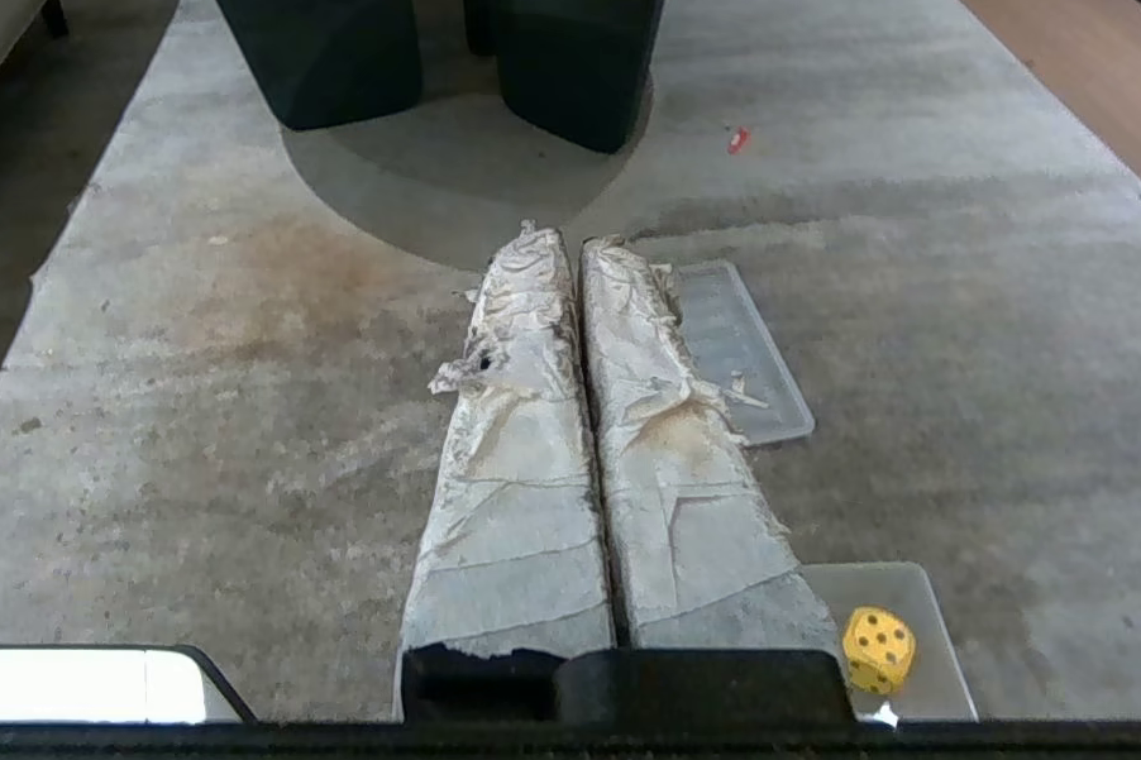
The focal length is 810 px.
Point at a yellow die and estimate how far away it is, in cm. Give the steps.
Pixel: (878, 650)
Edge pixels: (865, 691), (890, 611)
Size in pixels = √((890 - 865)² + (691 - 611)²) = 84 px
Actual size ≈ 6.7 cm
Distance = focal length × actual size / size in pixels = 810 × 6.7 / 84 = 64.6 cm
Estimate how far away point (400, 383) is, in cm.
94.9
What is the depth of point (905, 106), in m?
1.29
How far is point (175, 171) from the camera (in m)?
1.28
